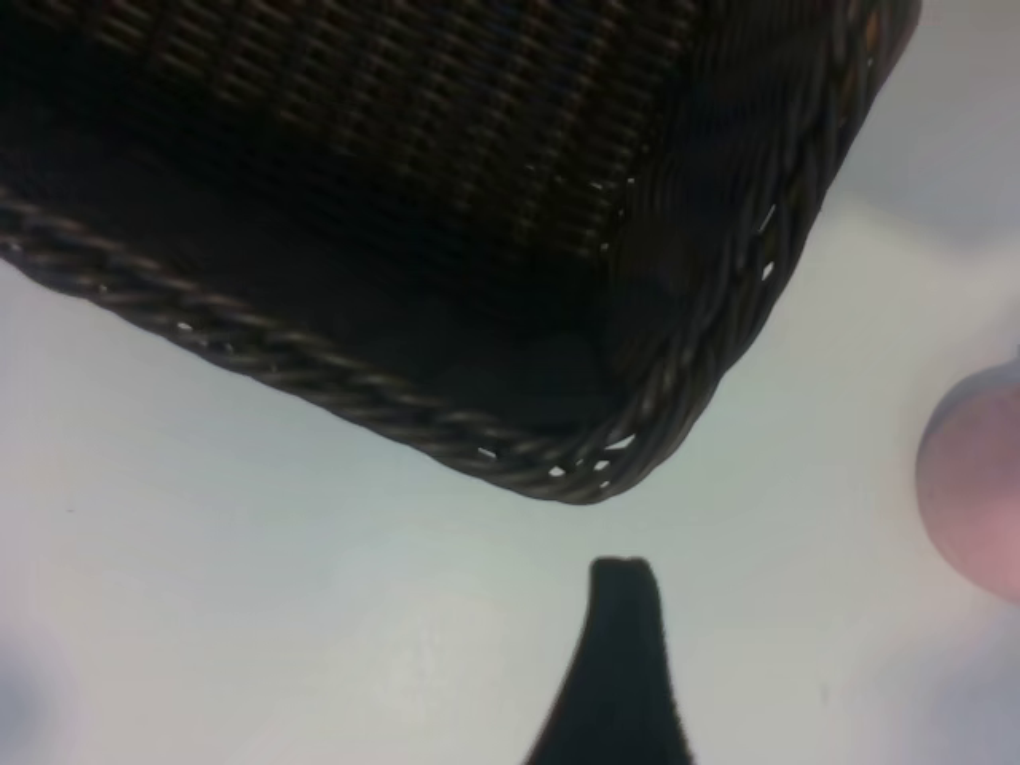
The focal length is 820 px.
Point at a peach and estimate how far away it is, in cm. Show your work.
Position in the image: (976, 496)
Edge pixels: (967, 378), (967, 577)
Apparent size = 577 - 378 = 199 px
Actual size ≈ 5.2 cm
Depth = focal length × actual size / apparent size = 820 × 5.2 / 199 = 21.4 cm
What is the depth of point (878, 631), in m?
0.221
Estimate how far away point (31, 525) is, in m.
0.240
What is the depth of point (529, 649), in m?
0.228
